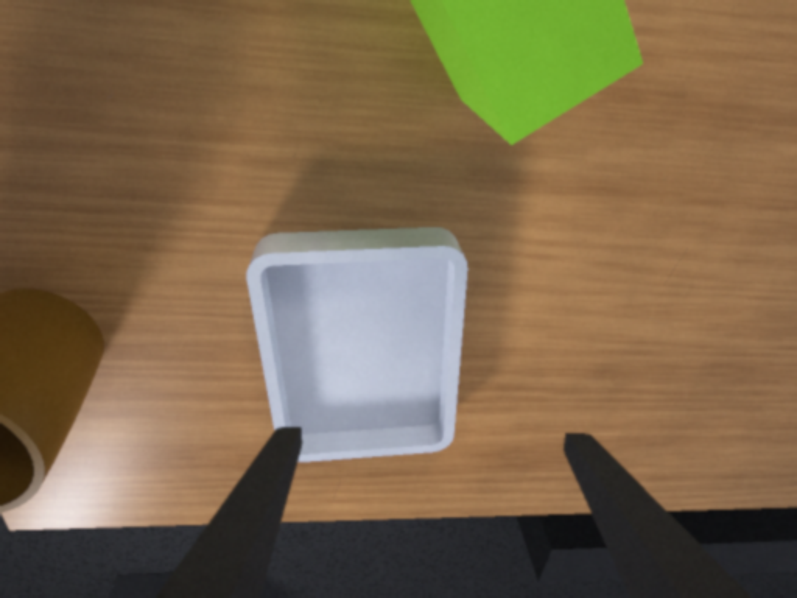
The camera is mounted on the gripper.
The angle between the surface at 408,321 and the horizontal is 0 degrees.
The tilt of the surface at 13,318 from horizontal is 84 degrees.
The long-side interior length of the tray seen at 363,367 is 0.129 meters.
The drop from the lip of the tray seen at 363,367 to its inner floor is 0.017 meters.
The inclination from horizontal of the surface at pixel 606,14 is 0 degrees.
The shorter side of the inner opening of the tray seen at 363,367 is 0.094 meters.
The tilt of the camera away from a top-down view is 32 degrees.
